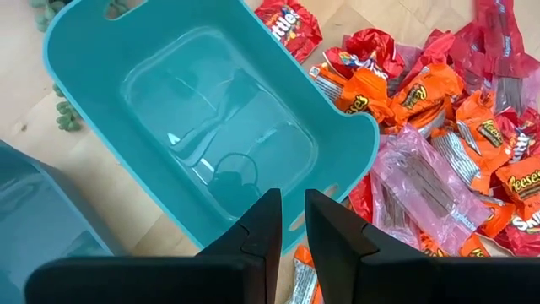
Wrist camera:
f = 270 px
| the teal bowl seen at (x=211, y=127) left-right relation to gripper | left |
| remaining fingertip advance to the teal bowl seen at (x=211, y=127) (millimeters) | 145 |
